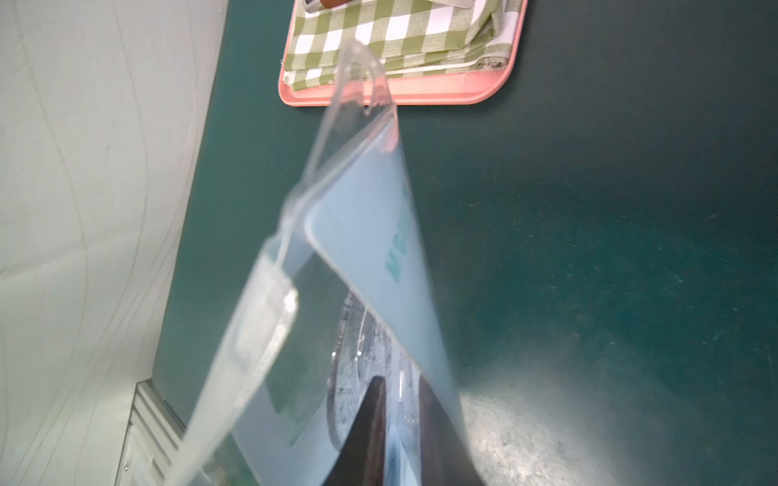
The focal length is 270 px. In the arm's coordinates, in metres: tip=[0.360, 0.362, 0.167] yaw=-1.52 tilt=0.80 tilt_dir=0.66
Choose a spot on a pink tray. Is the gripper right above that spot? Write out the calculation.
Pink tray: at (466, 88)
Spot straight below the gripper: (491, 332)
Gap right in the image ~ -0.012 m
Gap up in the image ~ 0.204 m
Image right, in the arm's axes = (cos(yaw), sin(yaw)) = (cos(-1.52), sin(-1.52)) = (0.051, -0.999)
Image up, in the arm's axes = (-sin(yaw), cos(yaw)) = (0.999, 0.051)
Move = gap right * image right + gap up * image up = -0.012 * (0.051, -0.999) + 0.204 * (0.999, 0.051) = (0.203, 0.022) m
New position = tip + move = (0.360, 0.362) + (0.203, 0.022) = (0.563, 0.384) m
Length of the move = sqrt(0.203**2 + 0.022**2) = 0.204 m
Lined up (within 0.02 m)? 0.204 >= 0.02, so no
